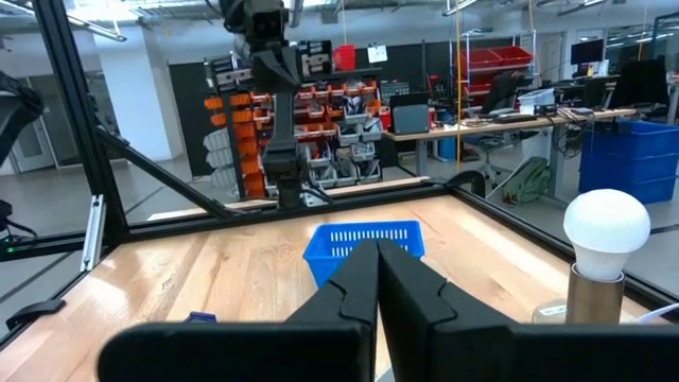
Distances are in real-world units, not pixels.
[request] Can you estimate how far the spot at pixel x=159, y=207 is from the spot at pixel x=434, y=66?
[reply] ~11.3 feet.
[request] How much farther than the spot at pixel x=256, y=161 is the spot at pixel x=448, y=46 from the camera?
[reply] ~5.1 feet.
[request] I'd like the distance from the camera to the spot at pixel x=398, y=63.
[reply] ~13.7 feet.
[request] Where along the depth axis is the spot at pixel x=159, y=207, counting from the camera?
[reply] ~10.4 feet.
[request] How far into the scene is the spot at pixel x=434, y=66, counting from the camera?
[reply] ~13.7 feet.
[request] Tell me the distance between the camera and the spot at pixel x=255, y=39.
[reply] ~1.6 feet.
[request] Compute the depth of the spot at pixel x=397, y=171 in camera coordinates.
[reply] ~11.5 feet.
